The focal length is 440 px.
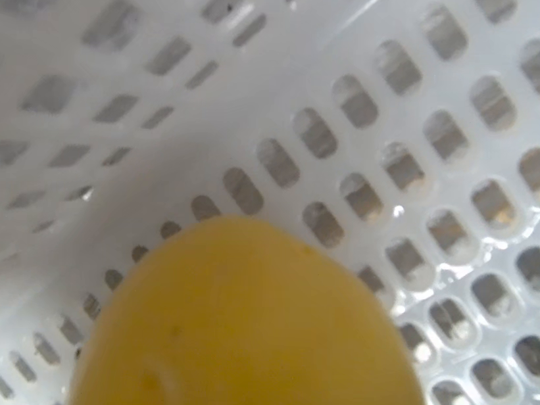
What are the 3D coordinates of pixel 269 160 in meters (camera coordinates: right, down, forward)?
(-0.001, -0.008, 0.094)

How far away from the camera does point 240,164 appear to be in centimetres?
9.5

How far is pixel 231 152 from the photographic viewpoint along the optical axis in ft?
0.31

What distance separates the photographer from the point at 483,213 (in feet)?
0.31

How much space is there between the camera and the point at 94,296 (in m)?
0.11

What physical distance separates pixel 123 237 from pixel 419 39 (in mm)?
73

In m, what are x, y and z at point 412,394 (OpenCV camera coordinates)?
(0.021, 0.028, 0.074)

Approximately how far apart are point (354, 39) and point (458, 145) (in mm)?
28

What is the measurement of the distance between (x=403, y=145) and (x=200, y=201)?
4.3 centimetres

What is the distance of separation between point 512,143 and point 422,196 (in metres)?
0.02

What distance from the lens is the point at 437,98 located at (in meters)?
0.09

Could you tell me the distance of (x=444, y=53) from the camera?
87 millimetres

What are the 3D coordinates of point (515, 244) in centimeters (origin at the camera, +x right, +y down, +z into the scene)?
(4.8, 0.8, 9.7)

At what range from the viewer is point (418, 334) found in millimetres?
104

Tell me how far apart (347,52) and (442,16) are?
1.7cm

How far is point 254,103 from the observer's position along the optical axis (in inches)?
3.50

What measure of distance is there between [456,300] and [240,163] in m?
0.05

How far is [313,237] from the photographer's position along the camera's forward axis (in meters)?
0.10
